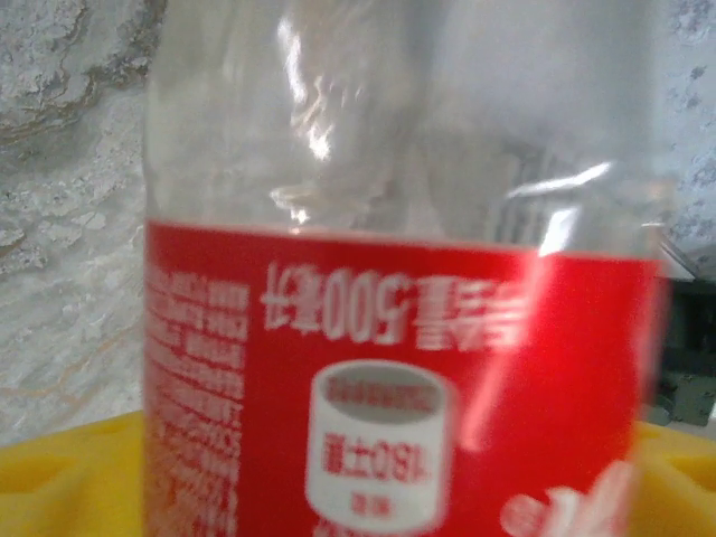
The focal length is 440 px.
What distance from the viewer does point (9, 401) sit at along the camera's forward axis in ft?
0.692

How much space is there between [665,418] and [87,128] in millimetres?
393

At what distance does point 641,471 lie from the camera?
6.9 cm

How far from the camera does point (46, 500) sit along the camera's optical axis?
0.193ft

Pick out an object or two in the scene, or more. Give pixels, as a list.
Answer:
- red label (392, 380)

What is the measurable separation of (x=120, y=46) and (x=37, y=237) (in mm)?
154

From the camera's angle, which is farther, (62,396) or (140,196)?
(140,196)

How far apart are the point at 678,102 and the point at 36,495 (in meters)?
0.579

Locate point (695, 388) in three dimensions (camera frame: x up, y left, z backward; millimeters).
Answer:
(-65, -181, -237)

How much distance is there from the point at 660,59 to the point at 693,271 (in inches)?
11.47

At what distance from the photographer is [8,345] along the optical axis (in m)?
0.218

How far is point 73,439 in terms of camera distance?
0.075 metres

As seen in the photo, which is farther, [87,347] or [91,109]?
[91,109]

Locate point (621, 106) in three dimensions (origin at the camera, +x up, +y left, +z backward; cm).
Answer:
(16.7, -26.6, -44.7)

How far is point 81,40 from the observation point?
293mm

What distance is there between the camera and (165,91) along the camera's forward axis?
30.5 cm

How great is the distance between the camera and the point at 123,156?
0.279 metres
